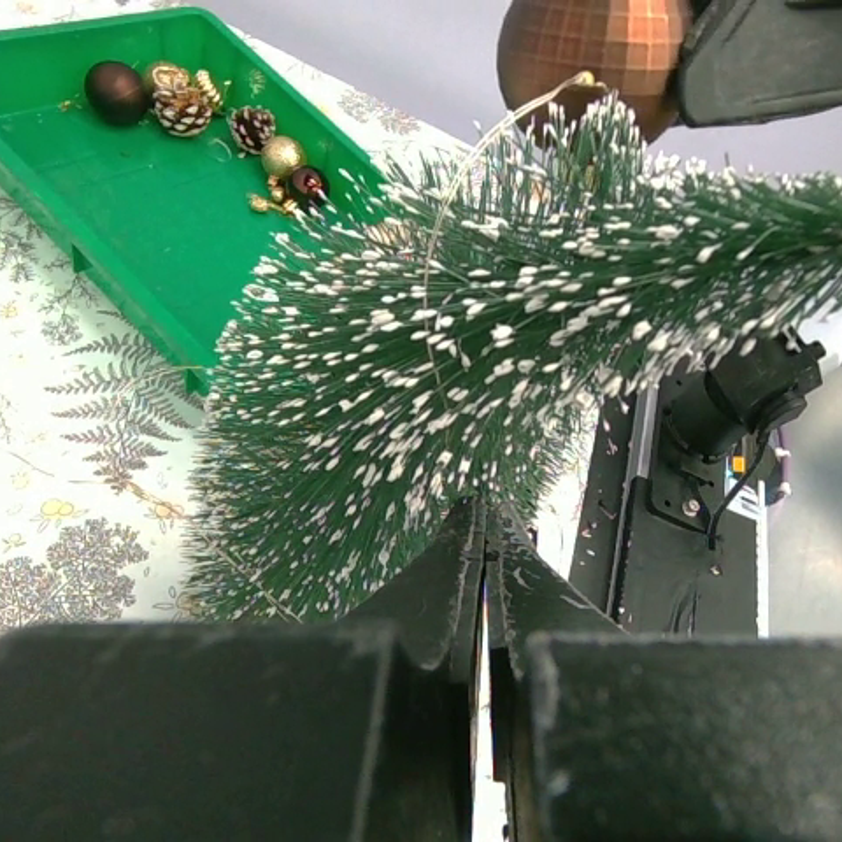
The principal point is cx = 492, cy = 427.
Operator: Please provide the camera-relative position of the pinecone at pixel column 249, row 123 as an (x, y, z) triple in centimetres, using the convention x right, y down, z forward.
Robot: (-21.2, -26.6, 59.4)
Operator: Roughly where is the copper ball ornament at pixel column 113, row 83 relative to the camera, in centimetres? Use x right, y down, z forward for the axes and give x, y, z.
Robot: (-30.5, -27.7, 54.5)
